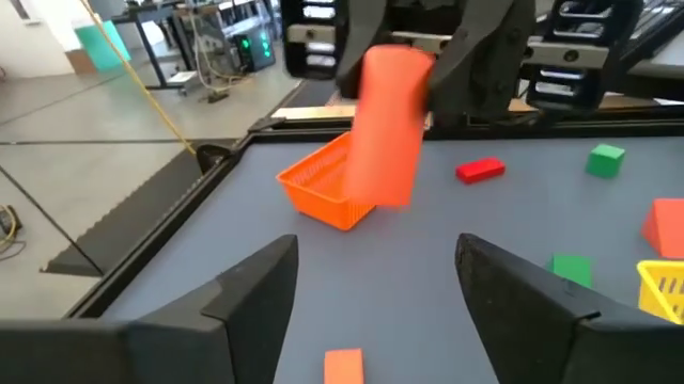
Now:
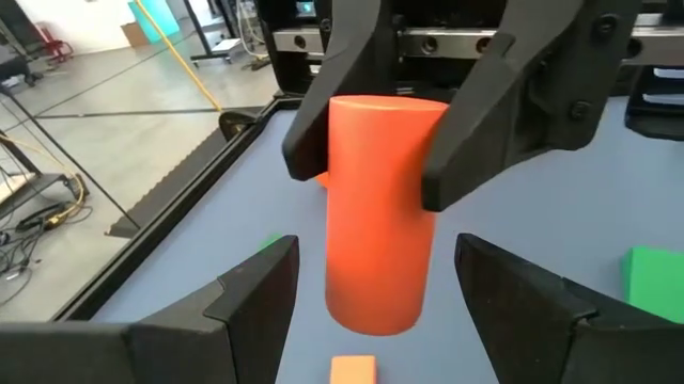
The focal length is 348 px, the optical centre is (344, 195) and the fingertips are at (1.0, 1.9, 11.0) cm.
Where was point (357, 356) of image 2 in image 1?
[347, 350]
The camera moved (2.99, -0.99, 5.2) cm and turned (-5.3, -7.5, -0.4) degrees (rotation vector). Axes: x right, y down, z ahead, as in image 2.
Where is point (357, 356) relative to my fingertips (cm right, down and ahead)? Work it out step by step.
Same point in image 1: (347, 350)
Lens distortion: small
Without the rotation = (347, 350) rotated by (5.3, 7.5, 0.4) degrees = (391, 314)
Shift in y = 314 - 356 = -42 px
Pixels from centre = 314 - 195 = 119 px
Depth = (focal length × move down - pixels from centre × move ahead) / shift = (348 × (-0.99) - 119 × 5.2) / (-42) = (-344.52 - 618.8) / (-42) = -963.32 / (-42) = 22.9 cm
Right of the camera ≈ 0.8 cm
Down from the camera ≈ 10.8 cm
Offset = (right, down, depth) - fingertips = (0.8, 10.8, 22.9) - (1.0, 1.9, 11.0) = (-0.2, 8.9, 11.9) cm
Between the fingers? no
